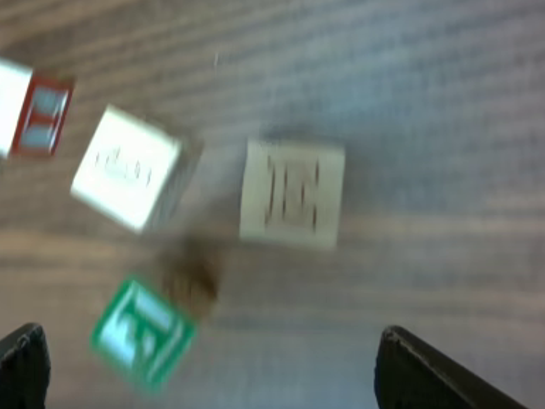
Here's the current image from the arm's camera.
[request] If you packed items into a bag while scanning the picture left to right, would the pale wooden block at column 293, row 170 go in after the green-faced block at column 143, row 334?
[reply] Yes
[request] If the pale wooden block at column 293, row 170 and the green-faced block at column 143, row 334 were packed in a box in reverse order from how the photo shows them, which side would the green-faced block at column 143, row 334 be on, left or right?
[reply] Right
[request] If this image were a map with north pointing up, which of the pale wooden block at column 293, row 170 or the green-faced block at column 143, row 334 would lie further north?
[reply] The pale wooden block
